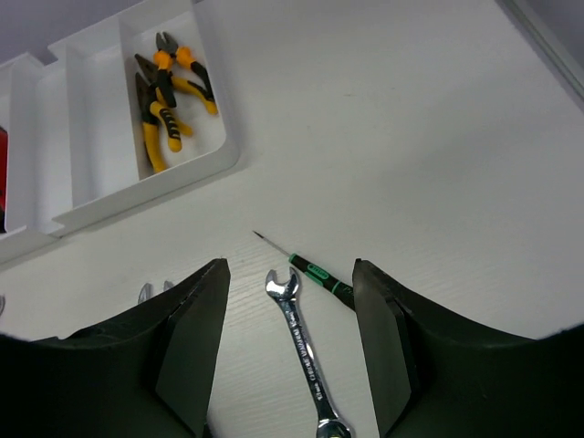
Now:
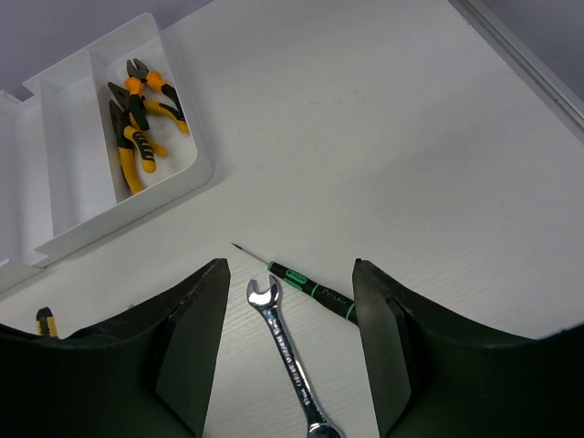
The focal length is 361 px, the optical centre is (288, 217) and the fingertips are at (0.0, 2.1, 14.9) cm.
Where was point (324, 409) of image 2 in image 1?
[336, 405]
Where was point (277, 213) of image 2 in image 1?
[302, 205]
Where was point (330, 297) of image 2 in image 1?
[351, 295]
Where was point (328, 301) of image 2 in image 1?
[348, 299]
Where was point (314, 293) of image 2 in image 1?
[335, 290]
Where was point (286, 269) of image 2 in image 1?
[308, 263]
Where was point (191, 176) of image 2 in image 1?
[216, 159]
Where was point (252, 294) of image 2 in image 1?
[270, 284]
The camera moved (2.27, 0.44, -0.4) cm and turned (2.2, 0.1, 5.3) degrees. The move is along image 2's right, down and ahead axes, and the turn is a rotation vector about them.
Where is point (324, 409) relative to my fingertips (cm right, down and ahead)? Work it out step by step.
Same point in image 1: (336, 405)
Lens distortion: small
Corrected for the turn = (336, 405) rotated by (-2.2, -0.1, -5.3) degrees = (355, 418)
Shift in x = 355 - 324 = 31 px
Pixels from centre = 355 - 288 = 67 px
Depth = (focal length * move right - pixels from centre * move ahead) / shift = (361 * 2.27 - 67 * (-0.4)) / 31 = (819.47 - (-26.8)) / 31 = 846.27 / 31 = 27.3 cm
Right of the camera = (x - centre x) * depth / focal length = (324 - 288) * 27.3 / 361 = 2.7 cm
Down from the camera = (y - centre y) * depth / focal length = (409 - 217) * 27.3 / 361 = 14.5 cm
Offset = (right, down, depth) - fingertips = (2.7, 14.5, 27.3) - (0.0, 2.1, 14.9) = (2.7, 12.4, 12.4) cm
Between the fingers? no
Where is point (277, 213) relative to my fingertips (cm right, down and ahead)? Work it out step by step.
Same point in image 1: (302, 205)
Lens distortion: small
Corrected for the turn = (302, 205) rotated by (-2.2, -0.1, -5.3) degrees = (301, 218)
Shift in x = 301 - 277 = 24 px
Pixels from centre = 301 - 288 = 13 px
Depth = (focal length * move right - pixels from centre * move ahead) / shift = (361 * 2.27 - 13 * (-0.4)) / 24 = (819.47 - (-5.2)) / 24 = 824.67 / 24 = 34.4 cm
Right of the camera = (x - centre x) * depth / focal length = (277 - 288) * 34.4 / 361 = -1.0 cm
Down from the camera = (y - centre y) * depth / focal length = (213 - 217) * 34.4 / 361 = -0.4 cm
Offset = (right, down, depth) - fingertips = (-1.0, -0.4, 34.4) - (0.0, 2.1, 14.9) = (-1.0, -2.5, 19.5) cm
Between the fingers? no
